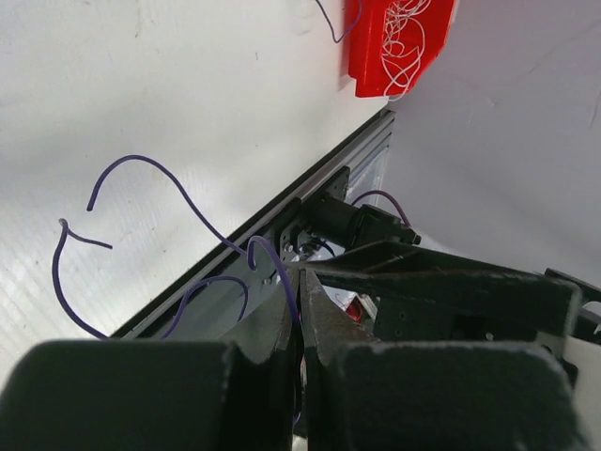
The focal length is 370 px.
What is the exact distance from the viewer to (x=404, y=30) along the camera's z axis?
0.48 meters

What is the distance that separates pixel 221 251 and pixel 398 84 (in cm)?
29.5

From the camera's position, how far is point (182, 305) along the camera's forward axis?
363 mm

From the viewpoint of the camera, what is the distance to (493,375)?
1.25 inches

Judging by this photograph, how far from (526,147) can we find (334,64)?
41.0 centimetres

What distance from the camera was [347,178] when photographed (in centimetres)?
61.1

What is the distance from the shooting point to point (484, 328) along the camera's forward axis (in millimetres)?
184

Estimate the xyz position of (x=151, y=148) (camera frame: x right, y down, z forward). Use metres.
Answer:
(-0.105, -0.057, 0.256)

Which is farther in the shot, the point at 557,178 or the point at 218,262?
the point at 557,178

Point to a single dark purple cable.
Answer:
[137,158]

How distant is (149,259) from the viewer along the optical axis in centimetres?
29.9

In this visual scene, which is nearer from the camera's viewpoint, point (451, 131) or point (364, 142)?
point (364, 142)

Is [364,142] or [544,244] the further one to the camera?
[544,244]

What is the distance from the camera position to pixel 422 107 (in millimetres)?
693

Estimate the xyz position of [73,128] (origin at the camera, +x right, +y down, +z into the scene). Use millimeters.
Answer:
(-128, -57, 203)

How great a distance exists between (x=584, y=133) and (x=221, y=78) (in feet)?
1.94

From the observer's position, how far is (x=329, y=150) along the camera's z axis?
525mm

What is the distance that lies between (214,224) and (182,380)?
33.4 centimetres
